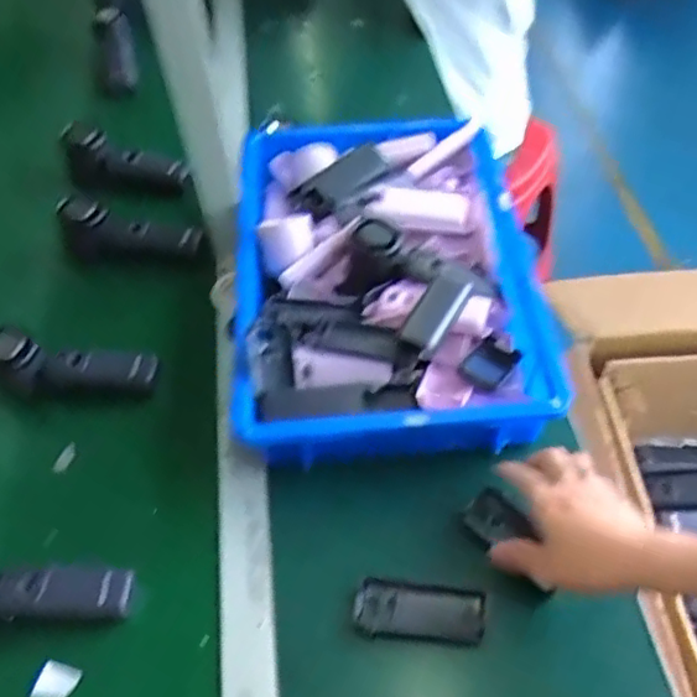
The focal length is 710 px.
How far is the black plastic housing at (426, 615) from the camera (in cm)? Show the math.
Edge pixels: (351, 605), (485, 621)
Actual size: about 10.8 cm
Size in the image = sqrt((485 - 351)^2 + (621 - 605)^2) = 135 px
Depth = focal length * actual size / size in the image = 710 * 10.8 / 135 = 56.8 cm
